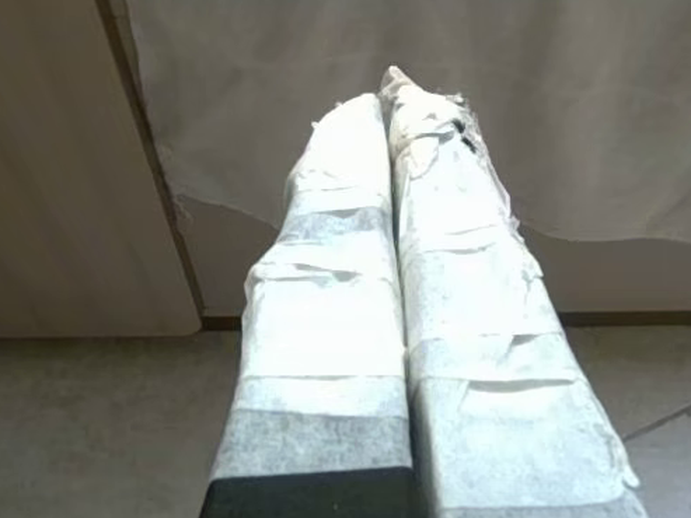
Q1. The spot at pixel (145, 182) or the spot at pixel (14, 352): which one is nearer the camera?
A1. The spot at pixel (145, 182)

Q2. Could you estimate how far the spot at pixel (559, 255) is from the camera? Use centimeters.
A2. Approx. 60.0 cm

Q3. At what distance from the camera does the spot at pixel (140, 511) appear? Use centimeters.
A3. Approx. 67.4 cm

